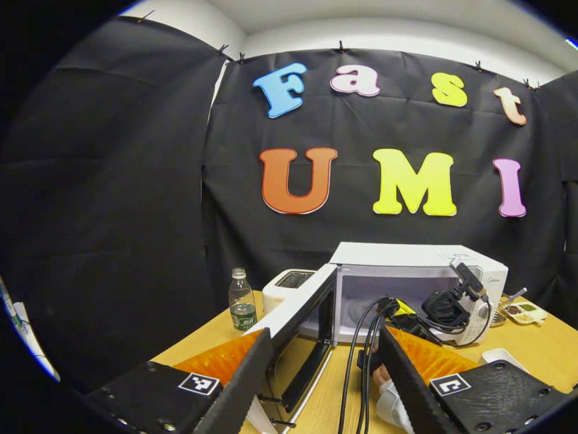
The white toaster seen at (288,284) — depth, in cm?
About 50.1 cm.
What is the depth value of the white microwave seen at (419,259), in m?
About 0.414 m.
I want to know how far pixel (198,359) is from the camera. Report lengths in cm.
About 9.1 cm.
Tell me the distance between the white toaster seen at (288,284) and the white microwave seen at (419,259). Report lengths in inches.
About 11.9 in.
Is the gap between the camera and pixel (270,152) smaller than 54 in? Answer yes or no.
Yes.
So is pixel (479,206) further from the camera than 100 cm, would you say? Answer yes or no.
No.
